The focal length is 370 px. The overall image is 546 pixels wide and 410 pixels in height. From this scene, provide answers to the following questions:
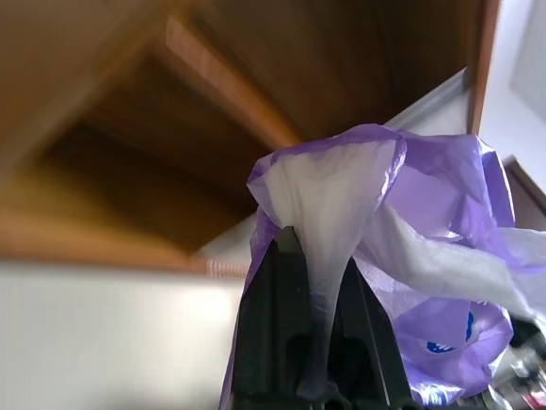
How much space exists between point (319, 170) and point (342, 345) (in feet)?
0.142

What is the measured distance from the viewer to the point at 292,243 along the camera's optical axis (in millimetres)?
84

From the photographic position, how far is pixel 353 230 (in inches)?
3.18

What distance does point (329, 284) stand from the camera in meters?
0.079

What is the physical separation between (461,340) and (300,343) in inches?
2.98

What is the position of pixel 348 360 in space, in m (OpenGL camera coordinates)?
(0.015, -0.031, -0.072)

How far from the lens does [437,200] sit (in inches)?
4.53

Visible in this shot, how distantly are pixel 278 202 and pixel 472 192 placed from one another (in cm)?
6.1

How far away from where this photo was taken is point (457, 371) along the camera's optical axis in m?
0.118

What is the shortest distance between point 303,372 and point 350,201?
0.123 ft

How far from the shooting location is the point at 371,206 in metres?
0.081

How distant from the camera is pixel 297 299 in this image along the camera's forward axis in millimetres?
71

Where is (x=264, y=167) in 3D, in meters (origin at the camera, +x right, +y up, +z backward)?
(-0.003, 0.012, -0.120)

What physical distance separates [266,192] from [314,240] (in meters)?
0.031

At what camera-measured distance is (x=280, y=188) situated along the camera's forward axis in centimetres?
10.4

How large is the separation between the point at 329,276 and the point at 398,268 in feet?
0.100

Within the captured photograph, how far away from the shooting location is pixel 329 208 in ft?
0.279

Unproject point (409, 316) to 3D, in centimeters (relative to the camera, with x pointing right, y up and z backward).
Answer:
(4.3, -3.5, -11.4)
